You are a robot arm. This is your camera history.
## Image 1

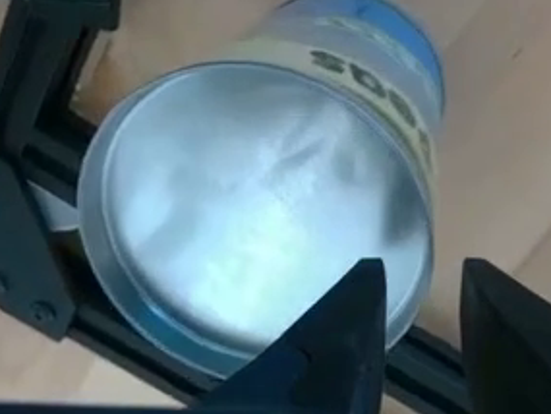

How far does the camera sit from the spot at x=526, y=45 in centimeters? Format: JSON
{"result_cm": 18.0}
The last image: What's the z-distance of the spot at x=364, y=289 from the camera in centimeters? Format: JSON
{"result_cm": 9.0}
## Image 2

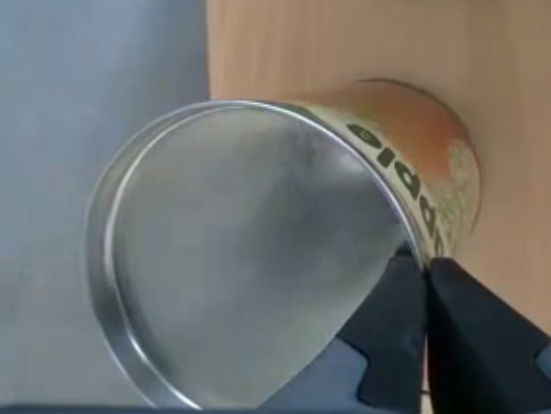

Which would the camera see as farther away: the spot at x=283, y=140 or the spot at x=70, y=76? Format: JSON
{"result": "spot at x=70, y=76"}
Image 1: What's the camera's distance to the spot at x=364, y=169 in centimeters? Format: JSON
{"result_cm": 11.6}
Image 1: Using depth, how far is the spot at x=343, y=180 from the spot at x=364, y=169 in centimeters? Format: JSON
{"result_cm": 0.5}
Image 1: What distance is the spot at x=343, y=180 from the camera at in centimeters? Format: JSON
{"result_cm": 11.8}
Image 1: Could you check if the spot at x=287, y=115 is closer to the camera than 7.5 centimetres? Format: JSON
{"result": false}
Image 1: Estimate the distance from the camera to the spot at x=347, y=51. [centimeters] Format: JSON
{"result_cm": 12.6}
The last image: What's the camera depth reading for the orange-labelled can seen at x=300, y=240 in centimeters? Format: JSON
{"result_cm": 13.7}
